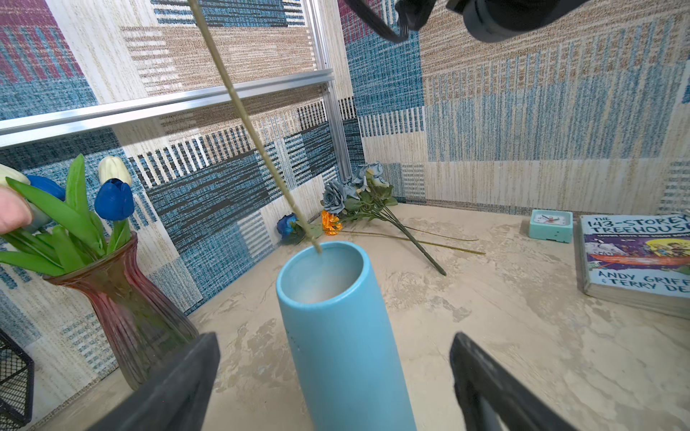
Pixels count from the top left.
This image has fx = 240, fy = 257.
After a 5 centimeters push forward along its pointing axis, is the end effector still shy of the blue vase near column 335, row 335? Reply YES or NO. NO
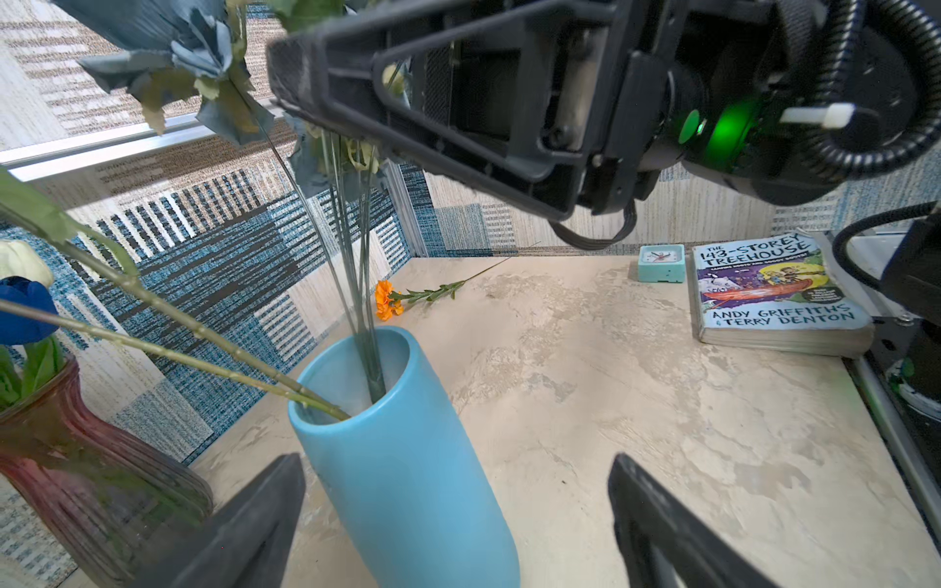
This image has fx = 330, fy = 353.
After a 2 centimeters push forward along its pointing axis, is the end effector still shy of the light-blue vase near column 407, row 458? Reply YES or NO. YES
